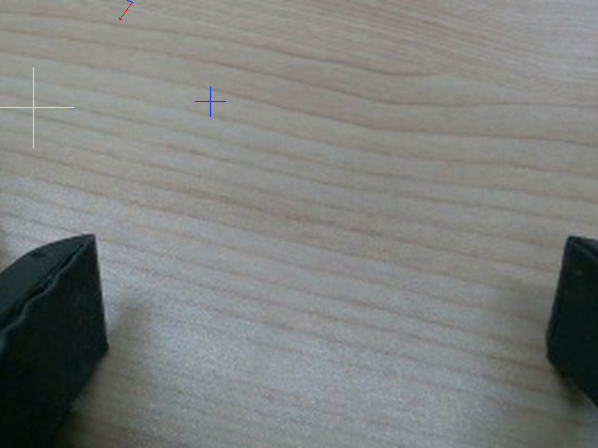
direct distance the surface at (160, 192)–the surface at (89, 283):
3.7 cm
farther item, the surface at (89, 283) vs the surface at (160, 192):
the surface at (160, 192)
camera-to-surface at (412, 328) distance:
9.9 cm
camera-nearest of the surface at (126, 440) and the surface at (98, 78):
the surface at (126, 440)
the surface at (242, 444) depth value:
8.8 cm
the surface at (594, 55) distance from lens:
13.5 cm
